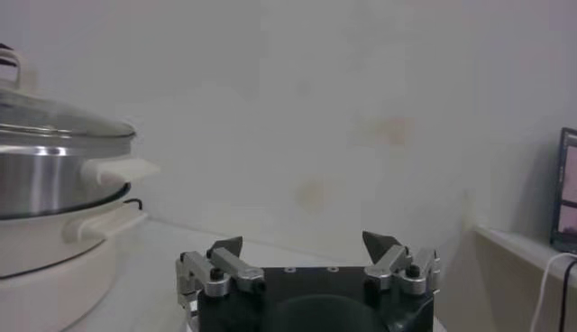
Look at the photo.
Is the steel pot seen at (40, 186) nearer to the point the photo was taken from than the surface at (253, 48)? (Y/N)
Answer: Y
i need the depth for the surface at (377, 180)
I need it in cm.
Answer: 68.2 cm
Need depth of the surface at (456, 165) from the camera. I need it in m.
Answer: 0.678 m
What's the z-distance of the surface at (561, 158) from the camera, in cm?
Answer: 63.2 cm
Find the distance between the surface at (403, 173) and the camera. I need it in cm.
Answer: 68.0 cm
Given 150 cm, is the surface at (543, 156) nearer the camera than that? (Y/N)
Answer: Y
